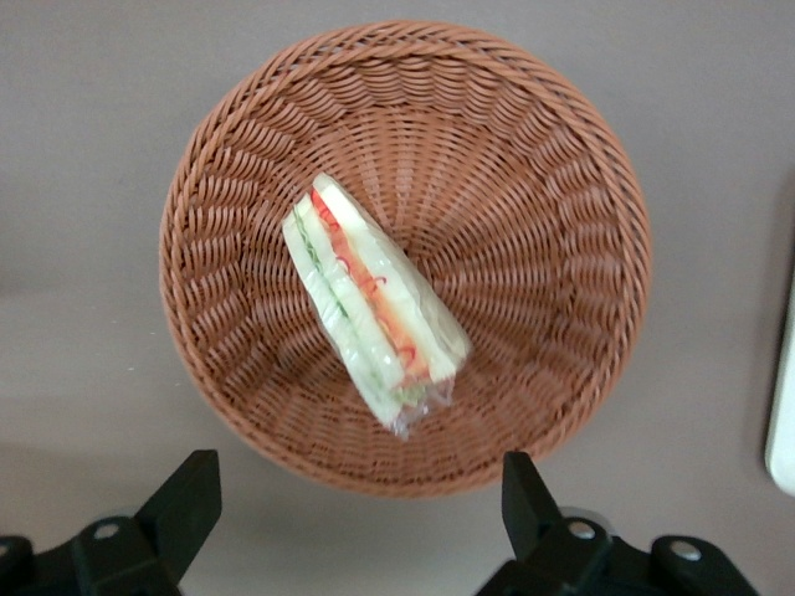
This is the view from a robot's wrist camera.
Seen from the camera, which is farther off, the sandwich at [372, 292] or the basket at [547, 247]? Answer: the basket
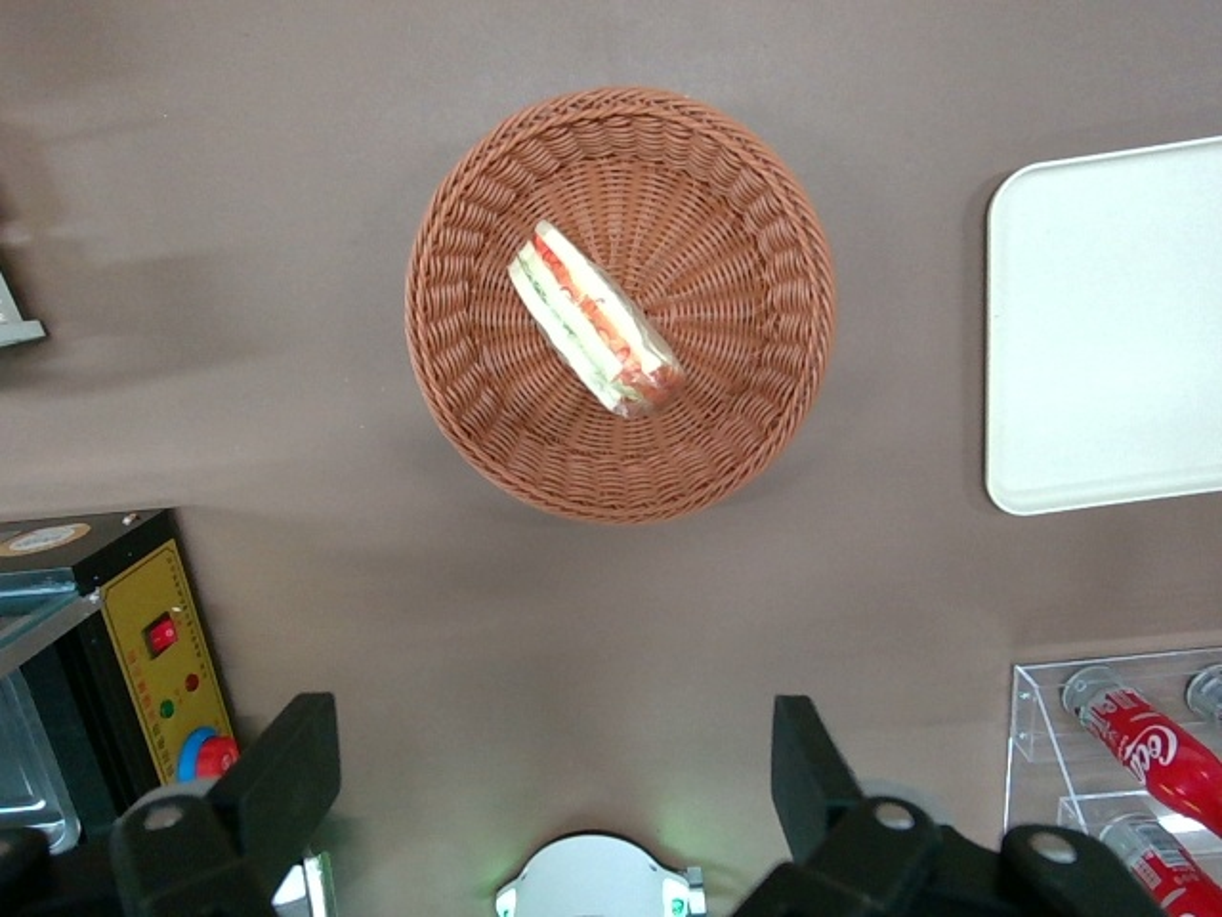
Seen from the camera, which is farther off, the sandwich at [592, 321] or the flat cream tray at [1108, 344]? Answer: the flat cream tray
